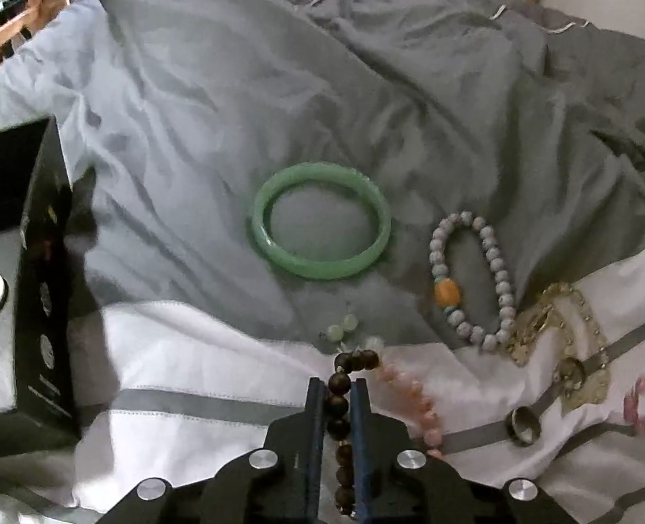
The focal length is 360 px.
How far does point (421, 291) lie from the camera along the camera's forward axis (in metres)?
0.176

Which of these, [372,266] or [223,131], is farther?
[223,131]

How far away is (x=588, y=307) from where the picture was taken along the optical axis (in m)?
0.166

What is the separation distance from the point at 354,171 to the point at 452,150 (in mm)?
66

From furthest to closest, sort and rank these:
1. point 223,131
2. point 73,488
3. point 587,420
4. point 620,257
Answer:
point 223,131 → point 620,257 → point 587,420 → point 73,488

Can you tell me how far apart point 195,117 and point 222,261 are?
12.9 centimetres

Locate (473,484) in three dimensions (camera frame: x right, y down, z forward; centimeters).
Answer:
(3.4, 5.0, 6.4)

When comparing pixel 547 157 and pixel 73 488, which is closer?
pixel 73 488

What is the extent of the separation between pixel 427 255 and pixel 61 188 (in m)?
0.218

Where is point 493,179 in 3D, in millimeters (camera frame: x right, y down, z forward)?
(99, -51, 191)

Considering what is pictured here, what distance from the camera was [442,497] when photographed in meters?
0.059

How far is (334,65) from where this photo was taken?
0.817ft

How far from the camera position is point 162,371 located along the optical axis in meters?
0.129

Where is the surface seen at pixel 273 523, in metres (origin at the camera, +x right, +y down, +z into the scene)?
(-0.011, 0.053, 0.059)

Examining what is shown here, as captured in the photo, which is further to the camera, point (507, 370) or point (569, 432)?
point (507, 370)

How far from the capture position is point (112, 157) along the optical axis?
0.190m

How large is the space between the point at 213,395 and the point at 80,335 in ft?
0.254

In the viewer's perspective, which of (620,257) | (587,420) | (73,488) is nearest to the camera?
(73,488)

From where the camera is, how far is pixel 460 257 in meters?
0.186

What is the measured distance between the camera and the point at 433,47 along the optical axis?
0.243 meters

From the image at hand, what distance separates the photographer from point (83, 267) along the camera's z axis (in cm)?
14.8

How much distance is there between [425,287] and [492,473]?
0.097m

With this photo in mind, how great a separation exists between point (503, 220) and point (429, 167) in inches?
2.19
